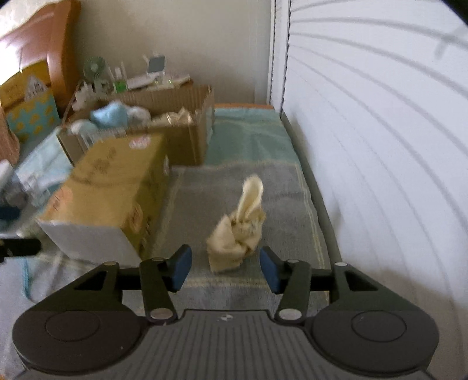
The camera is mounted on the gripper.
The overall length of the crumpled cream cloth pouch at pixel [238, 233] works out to 72 mm.
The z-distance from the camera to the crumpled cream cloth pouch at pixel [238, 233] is 153 mm.
